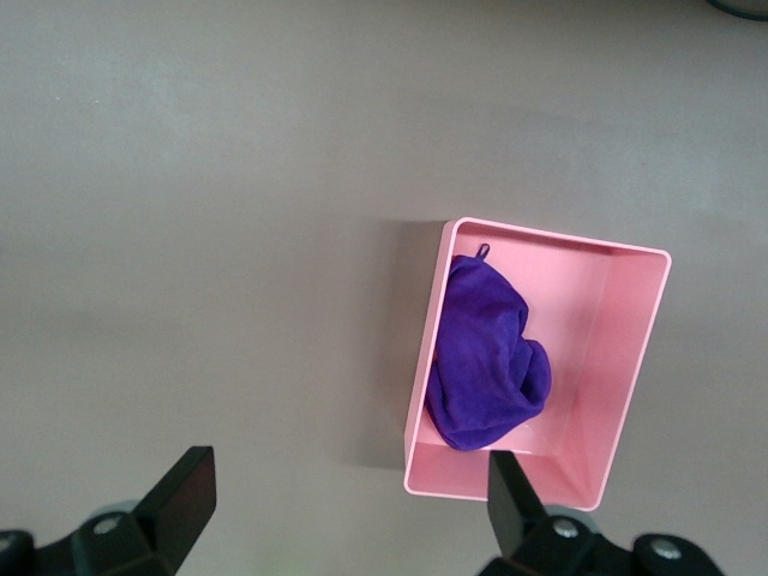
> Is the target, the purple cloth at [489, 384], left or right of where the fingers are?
right
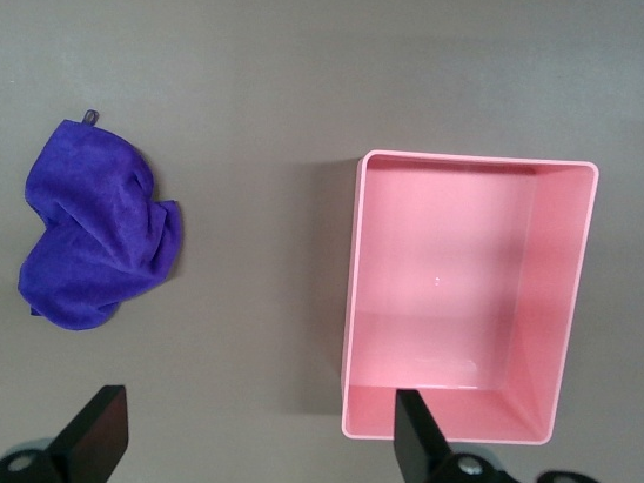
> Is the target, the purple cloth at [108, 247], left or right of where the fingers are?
left
